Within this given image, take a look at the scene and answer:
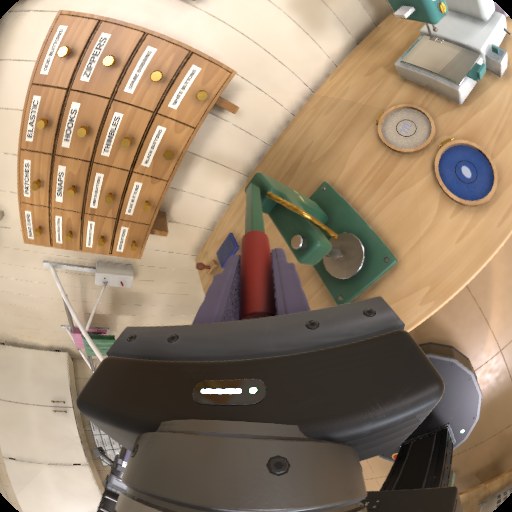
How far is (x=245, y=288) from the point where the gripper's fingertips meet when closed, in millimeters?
51

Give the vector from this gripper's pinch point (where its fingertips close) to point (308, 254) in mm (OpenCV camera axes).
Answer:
(64, -9, 74)

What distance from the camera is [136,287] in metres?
0.868

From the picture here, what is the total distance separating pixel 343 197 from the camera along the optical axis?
39.8cm

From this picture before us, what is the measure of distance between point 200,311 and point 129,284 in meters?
0.809

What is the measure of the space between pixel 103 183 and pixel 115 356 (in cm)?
42.8

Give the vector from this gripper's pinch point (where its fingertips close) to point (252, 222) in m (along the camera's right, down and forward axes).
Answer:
(-0.005, -0.040, 0.020)

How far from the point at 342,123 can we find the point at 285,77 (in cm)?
21.8

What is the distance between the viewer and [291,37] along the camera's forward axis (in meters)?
0.330

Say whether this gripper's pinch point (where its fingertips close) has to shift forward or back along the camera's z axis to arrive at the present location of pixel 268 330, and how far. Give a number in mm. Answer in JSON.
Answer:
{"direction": "back", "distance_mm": 118}

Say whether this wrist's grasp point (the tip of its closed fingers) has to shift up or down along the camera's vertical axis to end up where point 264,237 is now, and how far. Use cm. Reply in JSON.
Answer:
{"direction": "up", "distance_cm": 2.3}

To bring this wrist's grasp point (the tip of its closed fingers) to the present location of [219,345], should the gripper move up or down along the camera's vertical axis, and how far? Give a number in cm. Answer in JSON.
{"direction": "down", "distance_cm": 2.2}

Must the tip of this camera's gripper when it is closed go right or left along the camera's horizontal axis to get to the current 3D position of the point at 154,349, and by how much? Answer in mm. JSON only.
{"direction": "left", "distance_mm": 38}

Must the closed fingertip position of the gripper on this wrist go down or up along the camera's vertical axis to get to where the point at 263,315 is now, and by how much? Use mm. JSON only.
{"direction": "down", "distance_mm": 28}

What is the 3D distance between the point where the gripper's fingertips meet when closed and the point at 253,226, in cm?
3.8

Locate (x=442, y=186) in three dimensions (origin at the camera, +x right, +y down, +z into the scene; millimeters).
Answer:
(312, -116, 240)

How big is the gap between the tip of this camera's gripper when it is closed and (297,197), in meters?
0.201

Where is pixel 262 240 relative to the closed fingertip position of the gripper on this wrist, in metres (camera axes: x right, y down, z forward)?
(0.004, -0.020, -0.008)

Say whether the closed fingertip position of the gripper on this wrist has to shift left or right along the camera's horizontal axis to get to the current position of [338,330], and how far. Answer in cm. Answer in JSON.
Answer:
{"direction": "right", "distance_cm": 2.4}

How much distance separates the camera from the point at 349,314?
0.066 metres
